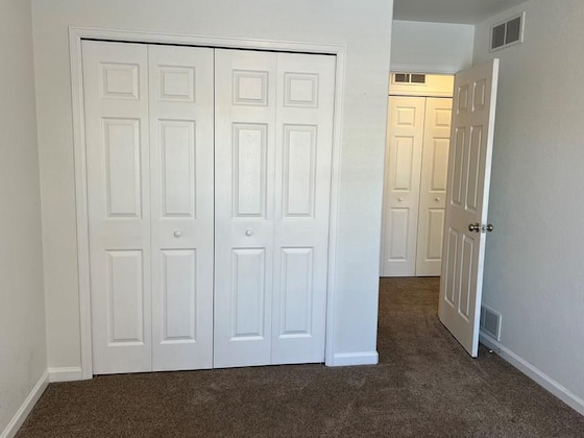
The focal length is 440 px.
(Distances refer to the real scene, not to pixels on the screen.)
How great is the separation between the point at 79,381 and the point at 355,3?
287cm

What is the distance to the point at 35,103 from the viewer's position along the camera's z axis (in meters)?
2.46

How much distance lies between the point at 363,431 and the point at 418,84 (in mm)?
3739

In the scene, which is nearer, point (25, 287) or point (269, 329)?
point (25, 287)

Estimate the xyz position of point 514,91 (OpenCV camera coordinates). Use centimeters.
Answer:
(155, -89, 303)

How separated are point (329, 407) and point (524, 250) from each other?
166cm

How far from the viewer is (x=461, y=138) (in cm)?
335

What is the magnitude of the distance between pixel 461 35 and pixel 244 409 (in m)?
3.18

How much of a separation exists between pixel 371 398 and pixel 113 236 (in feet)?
5.98

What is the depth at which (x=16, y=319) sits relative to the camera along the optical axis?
2234mm

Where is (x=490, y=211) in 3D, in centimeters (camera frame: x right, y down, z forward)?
(150, -6, 332)

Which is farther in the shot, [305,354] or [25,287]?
[305,354]

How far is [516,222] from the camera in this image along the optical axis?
3.03 metres

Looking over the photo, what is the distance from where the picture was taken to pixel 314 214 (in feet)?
9.38

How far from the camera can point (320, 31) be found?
8.78 ft

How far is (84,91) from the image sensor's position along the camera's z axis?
8.26 feet

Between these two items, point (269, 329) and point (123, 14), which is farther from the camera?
point (269, 329)

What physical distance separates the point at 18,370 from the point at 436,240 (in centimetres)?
425

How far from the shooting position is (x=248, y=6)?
2588 mm

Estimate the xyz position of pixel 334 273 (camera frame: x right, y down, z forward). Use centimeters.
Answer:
(28, 36, 291)

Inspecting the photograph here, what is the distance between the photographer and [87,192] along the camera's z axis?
8.54ft
